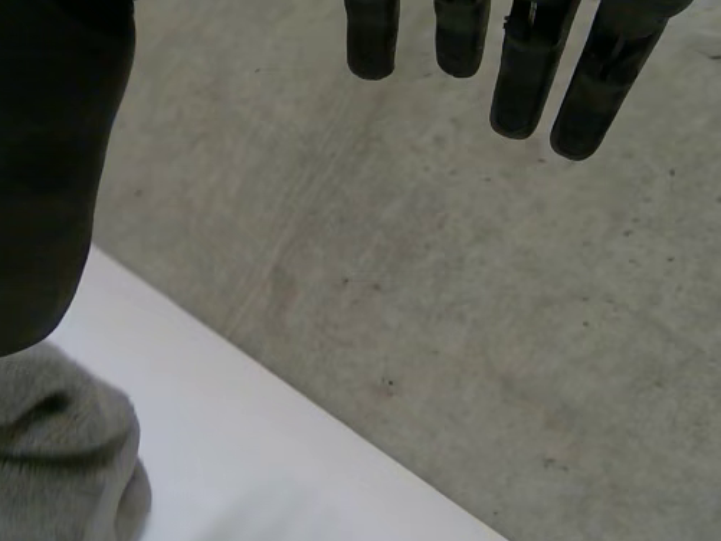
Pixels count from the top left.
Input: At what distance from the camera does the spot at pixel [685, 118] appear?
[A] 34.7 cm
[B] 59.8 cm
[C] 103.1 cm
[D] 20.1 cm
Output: [B]
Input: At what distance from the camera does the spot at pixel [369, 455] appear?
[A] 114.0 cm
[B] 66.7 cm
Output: [B]
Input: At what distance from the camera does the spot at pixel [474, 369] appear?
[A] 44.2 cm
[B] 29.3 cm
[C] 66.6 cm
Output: [C]
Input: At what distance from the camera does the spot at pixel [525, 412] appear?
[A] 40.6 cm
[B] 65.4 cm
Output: [B]
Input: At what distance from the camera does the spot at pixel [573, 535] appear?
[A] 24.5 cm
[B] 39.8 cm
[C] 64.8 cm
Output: [C]
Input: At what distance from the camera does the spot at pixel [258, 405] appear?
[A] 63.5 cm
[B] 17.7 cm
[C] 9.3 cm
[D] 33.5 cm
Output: [A]
